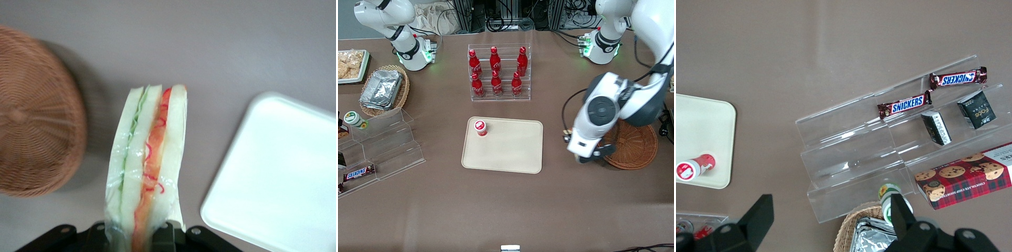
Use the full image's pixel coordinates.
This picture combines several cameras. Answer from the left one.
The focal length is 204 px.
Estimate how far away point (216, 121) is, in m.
0.34
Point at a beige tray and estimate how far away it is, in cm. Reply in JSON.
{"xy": [277, 178], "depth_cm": 35.2}
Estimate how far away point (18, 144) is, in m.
0.39
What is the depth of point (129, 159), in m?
0.12
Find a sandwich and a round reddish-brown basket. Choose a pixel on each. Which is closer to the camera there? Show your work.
Sandwich: at (147, 167), depth ≈ 12.1 cm
Round reddish-brown basket: at (31, 121), depth ≈ 37.7 cm
Comparison: 12.1 < 37.7
Closer to the camera: sandwich
